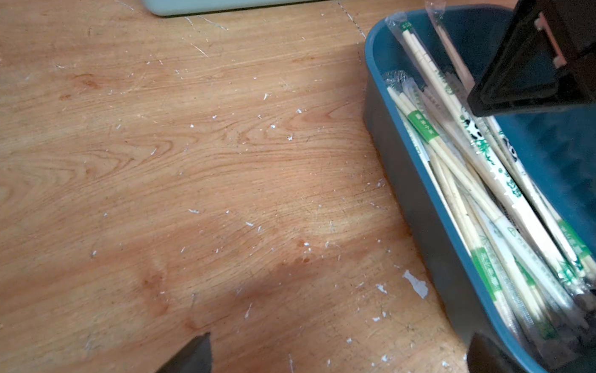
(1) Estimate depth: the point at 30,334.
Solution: The depth is 177 mm.
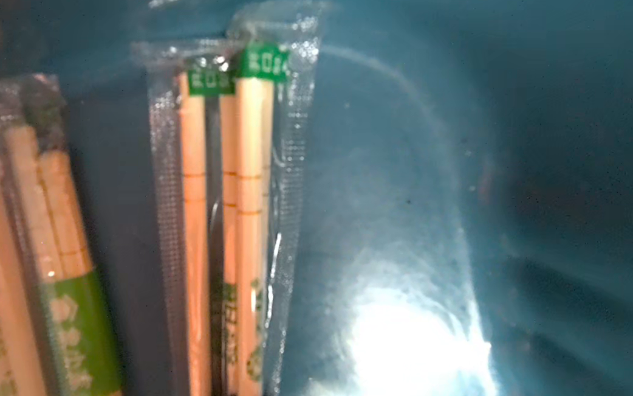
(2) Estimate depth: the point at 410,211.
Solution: The depth is 89 mm.
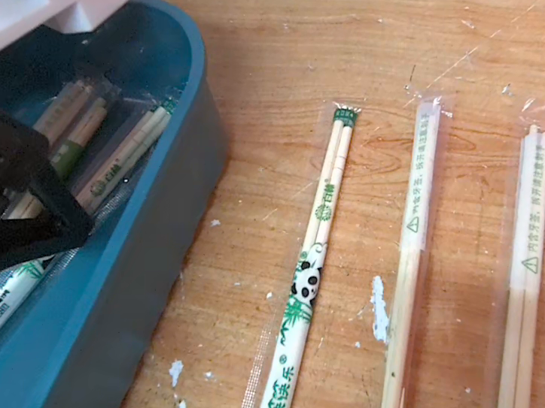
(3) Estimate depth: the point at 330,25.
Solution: The depth is 301 mm.
